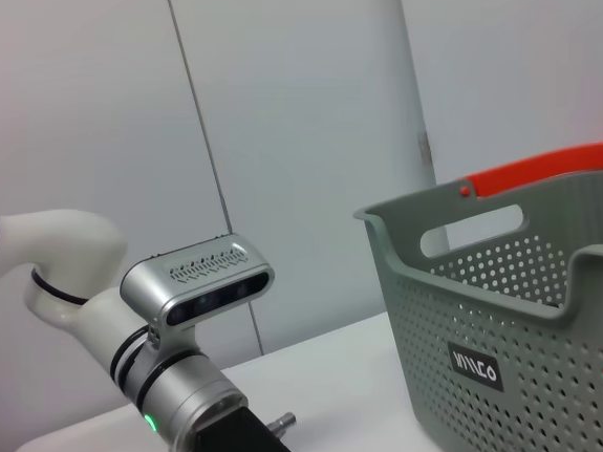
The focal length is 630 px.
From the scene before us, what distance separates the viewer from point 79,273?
53.4cm

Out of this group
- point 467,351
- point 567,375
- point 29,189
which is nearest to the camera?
point 567,375

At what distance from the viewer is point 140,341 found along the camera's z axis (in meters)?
0.478

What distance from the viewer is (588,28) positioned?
23.30 inches

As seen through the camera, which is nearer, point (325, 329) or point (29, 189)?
point (29, 189)

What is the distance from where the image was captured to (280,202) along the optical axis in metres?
0.859

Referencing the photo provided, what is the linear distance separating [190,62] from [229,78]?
2.03 inches

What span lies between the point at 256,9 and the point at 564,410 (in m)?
0.632

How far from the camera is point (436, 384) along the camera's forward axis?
1.594 ft

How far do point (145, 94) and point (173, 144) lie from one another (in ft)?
0.223

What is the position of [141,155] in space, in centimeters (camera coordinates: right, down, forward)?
(-20.0, -8.8, 79.4)

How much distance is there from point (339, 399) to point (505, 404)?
0.949 ft

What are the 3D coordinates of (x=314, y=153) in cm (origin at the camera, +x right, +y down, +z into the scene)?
(1.7, -9.9, 86.3)

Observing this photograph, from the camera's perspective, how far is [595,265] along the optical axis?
28.5cm

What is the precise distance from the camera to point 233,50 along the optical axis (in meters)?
0.814

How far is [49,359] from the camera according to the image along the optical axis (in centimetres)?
77.7

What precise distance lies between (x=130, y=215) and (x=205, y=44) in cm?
23.4

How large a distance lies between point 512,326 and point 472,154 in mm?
472

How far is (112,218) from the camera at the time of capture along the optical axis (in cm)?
79.0

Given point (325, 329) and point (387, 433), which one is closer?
point (387, 433)

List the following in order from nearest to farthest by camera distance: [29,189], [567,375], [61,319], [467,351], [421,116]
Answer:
[567,375]
[467,351]
[61,319]
[29,189]
[421,116]

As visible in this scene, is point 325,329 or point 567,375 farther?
point 325,329

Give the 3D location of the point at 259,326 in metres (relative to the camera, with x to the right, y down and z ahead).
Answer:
(-0.057, 0.138, 0.869)
